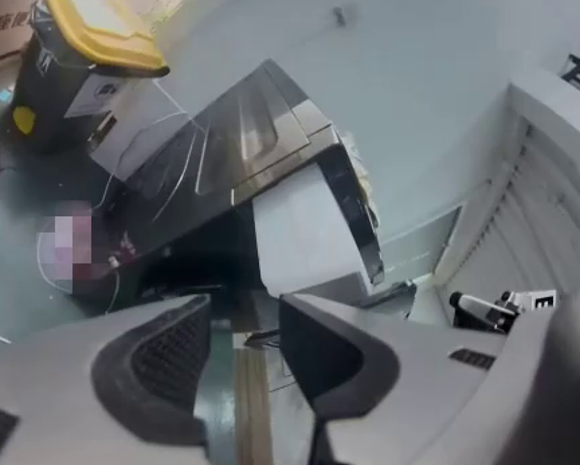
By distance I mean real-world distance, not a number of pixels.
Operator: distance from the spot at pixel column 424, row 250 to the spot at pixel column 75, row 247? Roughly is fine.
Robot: 343 centimetres
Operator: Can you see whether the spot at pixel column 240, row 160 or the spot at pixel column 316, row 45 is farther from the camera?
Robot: the spot at pixel column 316, row 45
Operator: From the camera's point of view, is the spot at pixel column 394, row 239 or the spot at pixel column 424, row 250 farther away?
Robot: the spot at pixel column 424, row 250
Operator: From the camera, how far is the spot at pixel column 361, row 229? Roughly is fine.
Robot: 32 centimetres
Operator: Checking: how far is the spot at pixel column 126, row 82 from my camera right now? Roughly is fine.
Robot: 42 centimetres
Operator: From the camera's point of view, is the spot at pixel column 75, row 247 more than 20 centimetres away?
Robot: yes
